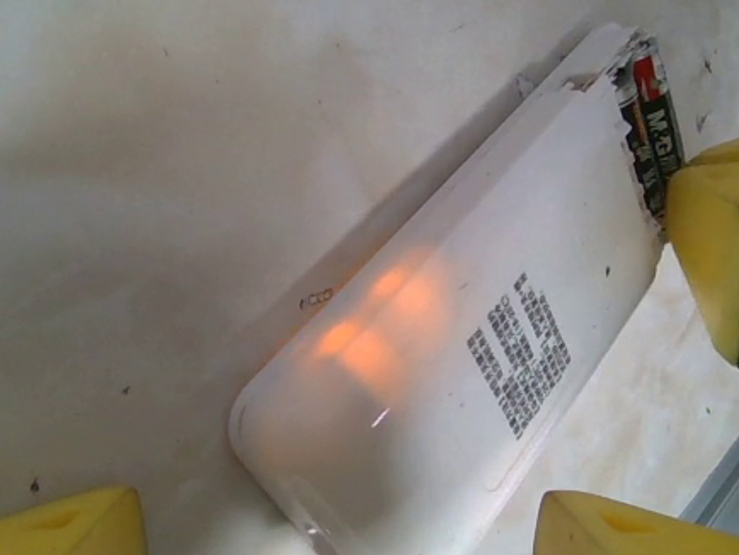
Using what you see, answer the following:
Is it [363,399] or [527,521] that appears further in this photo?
[527,521]

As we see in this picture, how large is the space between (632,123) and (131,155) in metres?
0.10

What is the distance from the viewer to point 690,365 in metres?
0.21

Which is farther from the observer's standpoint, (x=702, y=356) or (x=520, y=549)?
(x=702, y=356)

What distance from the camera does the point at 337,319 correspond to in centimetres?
10.4

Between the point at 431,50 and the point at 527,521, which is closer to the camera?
the point at 431,50

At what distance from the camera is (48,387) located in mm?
84

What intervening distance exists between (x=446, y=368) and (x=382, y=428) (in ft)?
0.05

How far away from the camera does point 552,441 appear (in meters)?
0.16

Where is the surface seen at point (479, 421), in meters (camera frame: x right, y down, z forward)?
(0.018, 0.024, 0.115)

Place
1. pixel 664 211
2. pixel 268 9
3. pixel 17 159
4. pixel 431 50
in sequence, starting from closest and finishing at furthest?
pixel 17 159, pixel 268 9, pixel 431 50, pixel 664 211

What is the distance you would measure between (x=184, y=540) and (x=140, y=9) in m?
0.08

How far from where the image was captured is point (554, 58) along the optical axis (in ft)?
0.49

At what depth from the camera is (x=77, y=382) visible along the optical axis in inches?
3.40

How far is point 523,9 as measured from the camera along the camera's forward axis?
0.14m

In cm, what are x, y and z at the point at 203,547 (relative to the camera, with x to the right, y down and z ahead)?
(-2.5, 4.1, 10.1)

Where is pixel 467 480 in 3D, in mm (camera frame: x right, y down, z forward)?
(16, 34, 114)

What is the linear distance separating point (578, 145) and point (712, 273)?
0.124 ft

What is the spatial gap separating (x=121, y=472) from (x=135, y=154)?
0.04 metres

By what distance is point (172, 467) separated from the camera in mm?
97

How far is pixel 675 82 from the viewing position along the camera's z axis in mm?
188

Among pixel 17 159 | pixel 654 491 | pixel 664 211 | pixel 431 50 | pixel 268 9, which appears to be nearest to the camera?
pixel 17 159

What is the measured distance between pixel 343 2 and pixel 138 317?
0.200 ft
